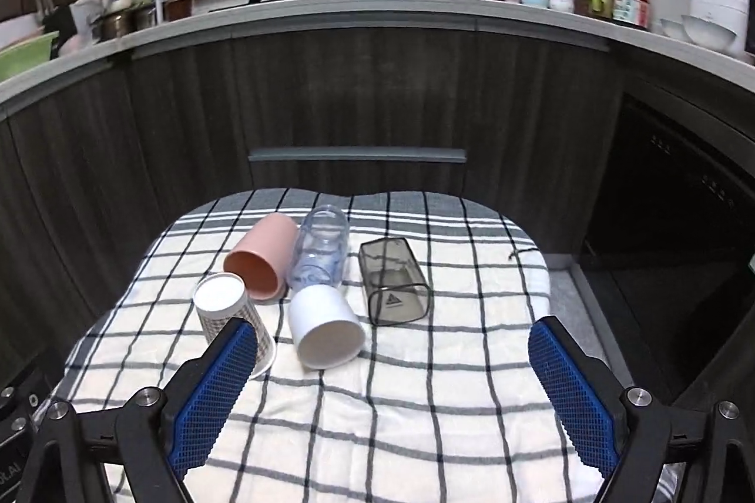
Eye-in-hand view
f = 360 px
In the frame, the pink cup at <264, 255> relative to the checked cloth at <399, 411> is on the left.
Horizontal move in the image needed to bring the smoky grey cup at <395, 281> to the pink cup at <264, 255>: left.
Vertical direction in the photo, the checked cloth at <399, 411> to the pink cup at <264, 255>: up.
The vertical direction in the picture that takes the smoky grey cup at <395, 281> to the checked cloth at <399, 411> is down.
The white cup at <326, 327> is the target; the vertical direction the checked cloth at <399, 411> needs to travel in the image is up.
